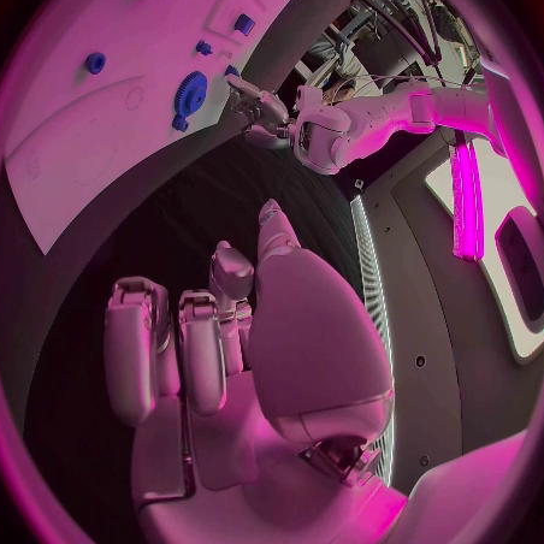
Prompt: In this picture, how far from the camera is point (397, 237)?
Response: The camera is 1.661 metres from point (397, 237).

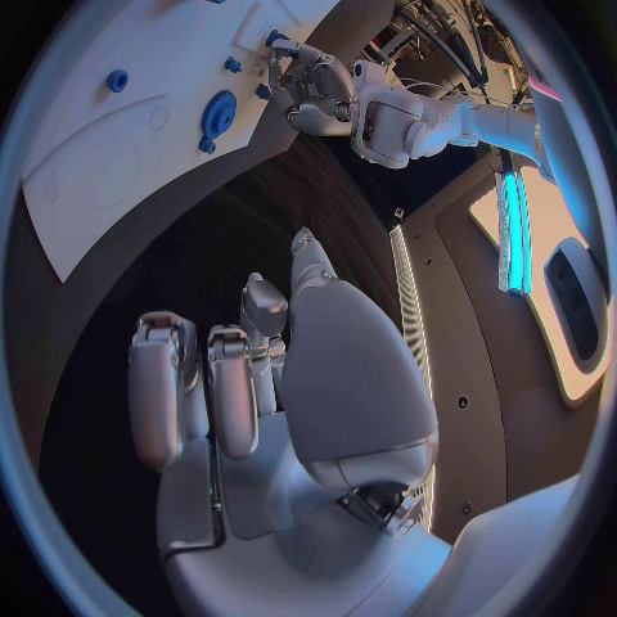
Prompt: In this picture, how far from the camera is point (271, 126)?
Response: The camera is 0.378 metres from point (271, 126).

